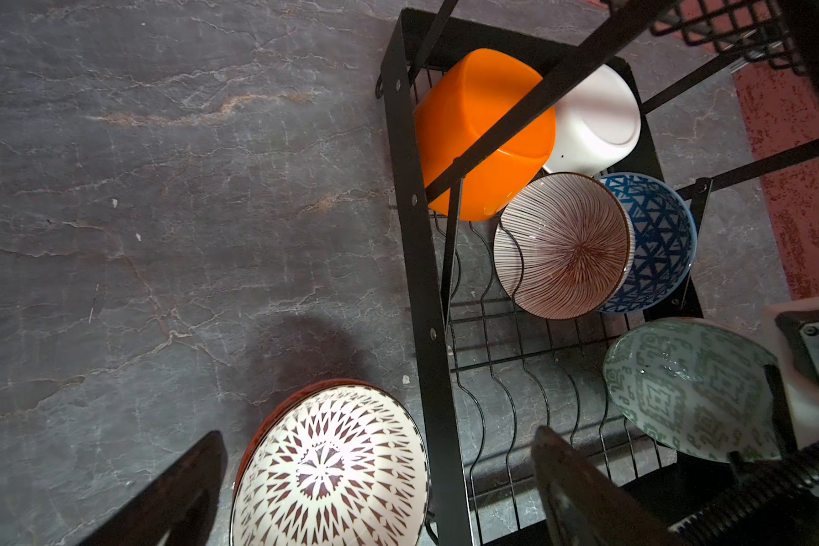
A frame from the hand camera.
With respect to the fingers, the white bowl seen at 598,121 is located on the right.
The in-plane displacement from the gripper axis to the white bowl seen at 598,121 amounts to 208 millimetres to the right and 74 millimetres up.
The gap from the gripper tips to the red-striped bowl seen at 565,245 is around 269 millimetres.
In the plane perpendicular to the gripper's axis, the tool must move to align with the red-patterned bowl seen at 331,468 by 33 millimetres to the left and 124 millimetres down.
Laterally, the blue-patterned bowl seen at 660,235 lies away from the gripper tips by 232 millimetres to the right.
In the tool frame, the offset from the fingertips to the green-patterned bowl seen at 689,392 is 267 millimetres to the right, 119 millimetres down and 129 millimetres forward.
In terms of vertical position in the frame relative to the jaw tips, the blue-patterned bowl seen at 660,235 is further up.
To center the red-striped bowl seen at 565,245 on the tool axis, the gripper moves 174 millimetres to the right and 22 millimetres down.
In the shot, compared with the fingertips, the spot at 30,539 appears lower.
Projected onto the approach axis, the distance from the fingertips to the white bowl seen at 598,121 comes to 256 millimetres.
